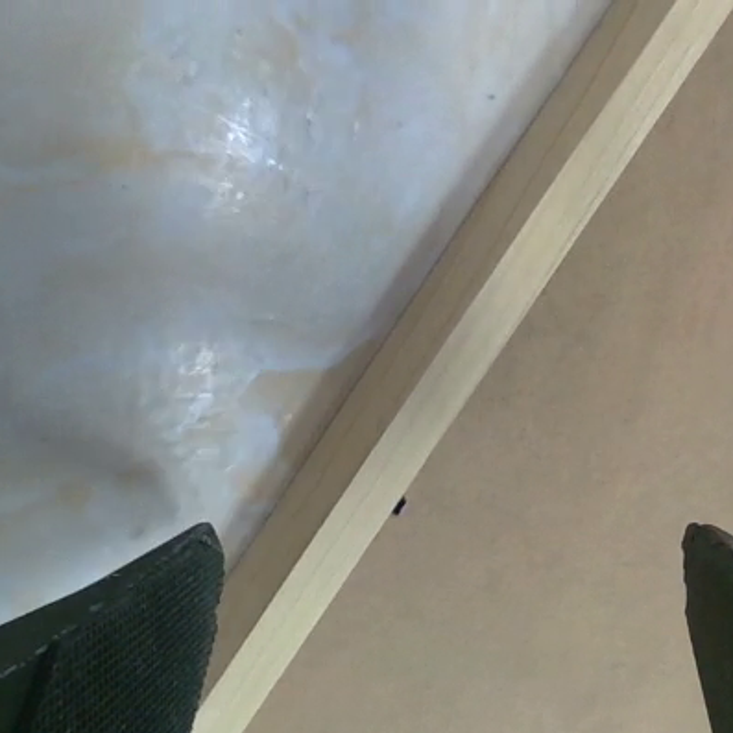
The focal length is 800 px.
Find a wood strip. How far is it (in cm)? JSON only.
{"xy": [654, 36], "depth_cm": 15.8}
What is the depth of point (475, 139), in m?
0.159
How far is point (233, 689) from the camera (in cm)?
17.1
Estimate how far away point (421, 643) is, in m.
0.222
